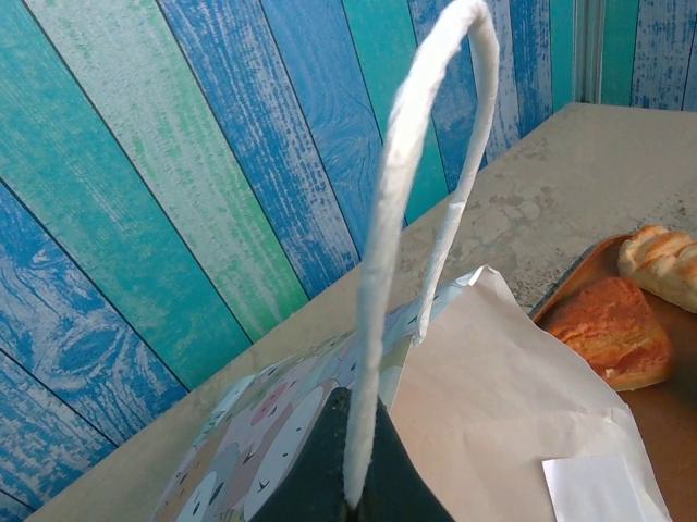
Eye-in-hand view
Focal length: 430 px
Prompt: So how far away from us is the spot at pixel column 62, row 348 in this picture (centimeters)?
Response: 42.2 cm

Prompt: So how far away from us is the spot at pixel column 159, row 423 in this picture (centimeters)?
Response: 47.9 cm

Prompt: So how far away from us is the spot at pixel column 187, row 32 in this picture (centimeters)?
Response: 39.6 cm

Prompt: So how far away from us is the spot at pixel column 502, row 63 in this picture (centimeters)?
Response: 65.6 cm

